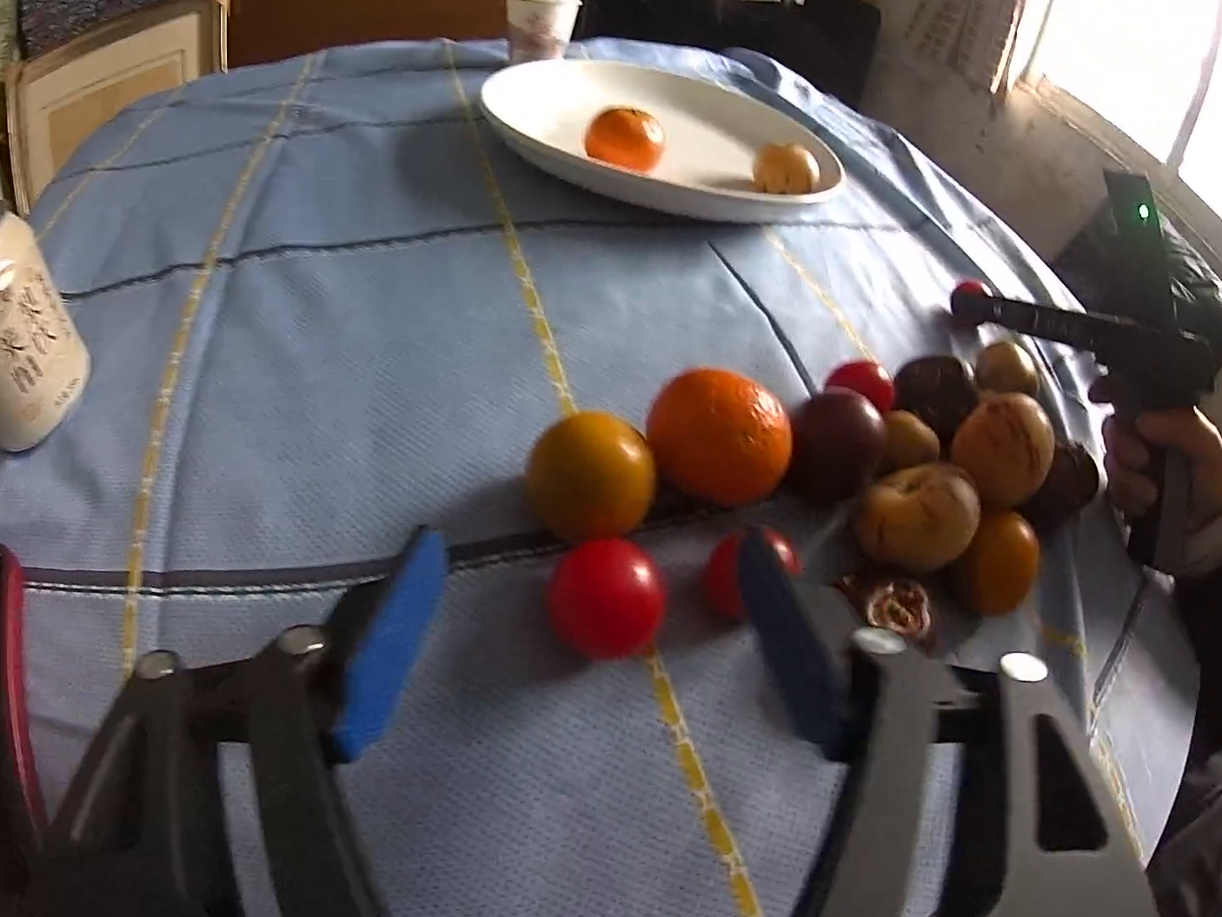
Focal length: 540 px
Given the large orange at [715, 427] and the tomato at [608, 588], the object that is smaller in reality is the tomato.
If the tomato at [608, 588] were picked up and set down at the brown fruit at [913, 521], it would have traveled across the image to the right.
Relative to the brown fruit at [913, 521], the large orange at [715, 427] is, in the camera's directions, 2.6 in to the left, 1.2 in up and 0.2 in forward.
